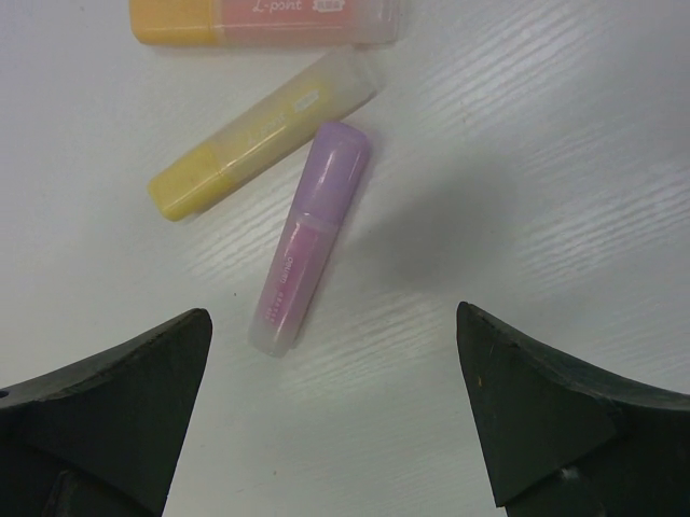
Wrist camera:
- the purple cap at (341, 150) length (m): 0.041
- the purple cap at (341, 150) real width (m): 0.024
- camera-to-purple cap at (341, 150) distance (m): 0.177
